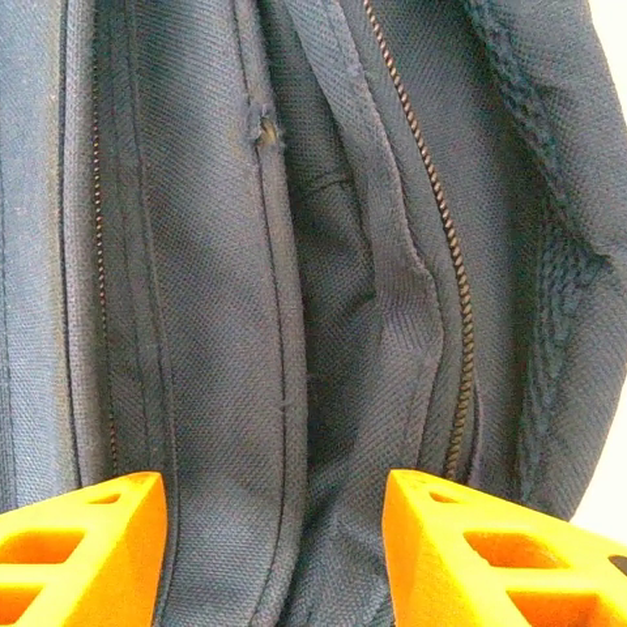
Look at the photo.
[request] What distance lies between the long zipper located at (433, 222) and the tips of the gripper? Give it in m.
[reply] About 0.059 m.
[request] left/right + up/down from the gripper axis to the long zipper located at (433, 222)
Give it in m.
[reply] 0.027 m right, then 0.047 m up.
